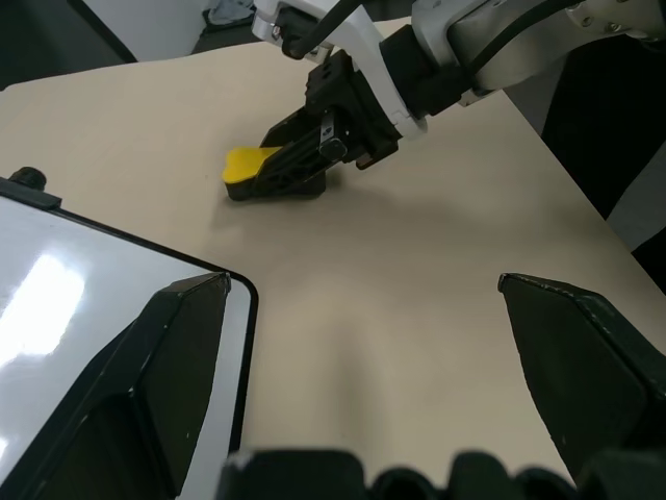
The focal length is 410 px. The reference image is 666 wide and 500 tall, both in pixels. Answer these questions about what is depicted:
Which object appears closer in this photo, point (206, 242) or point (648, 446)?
point (648, 446)

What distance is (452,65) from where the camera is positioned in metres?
0.216

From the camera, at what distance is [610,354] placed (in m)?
0.065

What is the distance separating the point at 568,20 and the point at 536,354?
0.599ft

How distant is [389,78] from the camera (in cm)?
21.7

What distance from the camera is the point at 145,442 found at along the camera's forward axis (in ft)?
0.202

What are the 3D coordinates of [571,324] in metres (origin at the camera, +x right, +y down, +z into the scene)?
(0.043, 0.013, 0.074)

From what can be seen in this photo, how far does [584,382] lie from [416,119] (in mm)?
193

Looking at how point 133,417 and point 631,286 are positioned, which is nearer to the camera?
point 133,417

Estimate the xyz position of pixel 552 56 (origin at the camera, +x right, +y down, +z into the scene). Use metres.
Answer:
(0.111, -0.099, 0.205)

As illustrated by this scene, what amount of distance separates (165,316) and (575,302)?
7.2 centimetres

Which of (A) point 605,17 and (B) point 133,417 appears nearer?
(B) point 133,417

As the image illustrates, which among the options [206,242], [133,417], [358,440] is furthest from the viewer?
[206,242]

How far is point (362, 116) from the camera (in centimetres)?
23.6

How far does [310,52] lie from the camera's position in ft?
0.726

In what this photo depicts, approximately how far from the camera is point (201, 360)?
0.082 meters

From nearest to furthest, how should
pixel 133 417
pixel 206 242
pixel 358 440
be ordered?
pixel 133 417 < pixel 358 440 < pixel 206 242

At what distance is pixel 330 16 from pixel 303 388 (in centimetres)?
17.8

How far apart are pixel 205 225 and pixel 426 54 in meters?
0.184

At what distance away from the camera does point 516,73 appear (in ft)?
0.695

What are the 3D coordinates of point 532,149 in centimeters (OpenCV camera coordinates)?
(15.2, -7.8, 31.0)

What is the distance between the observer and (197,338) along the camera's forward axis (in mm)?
79

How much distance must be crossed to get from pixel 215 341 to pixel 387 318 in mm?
144
